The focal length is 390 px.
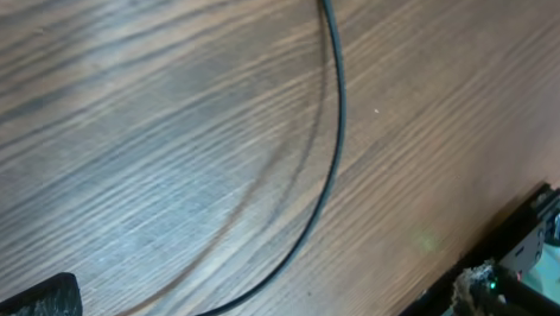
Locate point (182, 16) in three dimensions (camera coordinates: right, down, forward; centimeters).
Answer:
(-4.3, -6.2, 16.8)

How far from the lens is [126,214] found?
7.37 inches

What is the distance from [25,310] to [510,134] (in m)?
0.397

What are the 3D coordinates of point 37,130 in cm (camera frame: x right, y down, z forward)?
(-9.9, -1.1, 15.4)

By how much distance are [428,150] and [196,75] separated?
0.200 meters

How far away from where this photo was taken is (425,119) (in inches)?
11.24

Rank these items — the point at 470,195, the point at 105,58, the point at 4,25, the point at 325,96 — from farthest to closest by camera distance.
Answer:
1. the point at 470,195
2. the point at 325,96
3. the point at 105,58
4. the point at 4,25

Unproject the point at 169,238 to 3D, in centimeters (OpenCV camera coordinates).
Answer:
(-6.0, 4.3, 20.5)

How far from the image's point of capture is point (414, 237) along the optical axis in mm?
338

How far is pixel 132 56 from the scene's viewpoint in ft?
0.535

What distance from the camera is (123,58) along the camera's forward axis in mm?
162

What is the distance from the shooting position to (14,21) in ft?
0.451

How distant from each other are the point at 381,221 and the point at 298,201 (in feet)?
0.296

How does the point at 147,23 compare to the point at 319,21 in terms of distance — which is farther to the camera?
the point at 319,21

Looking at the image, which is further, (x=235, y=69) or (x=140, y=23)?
(x=235, y=69)

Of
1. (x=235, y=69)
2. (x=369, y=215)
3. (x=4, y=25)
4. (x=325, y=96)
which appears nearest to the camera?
(x=4, y=25)

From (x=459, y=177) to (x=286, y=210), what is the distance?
18.3 centimetres

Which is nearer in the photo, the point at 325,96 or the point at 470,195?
the point at 325,96

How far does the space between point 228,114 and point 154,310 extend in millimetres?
120

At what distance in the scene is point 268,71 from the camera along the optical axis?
0.201 m

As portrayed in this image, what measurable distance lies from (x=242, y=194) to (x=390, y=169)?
0.401 ft

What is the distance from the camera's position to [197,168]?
199 mm

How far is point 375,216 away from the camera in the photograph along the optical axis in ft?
0.974
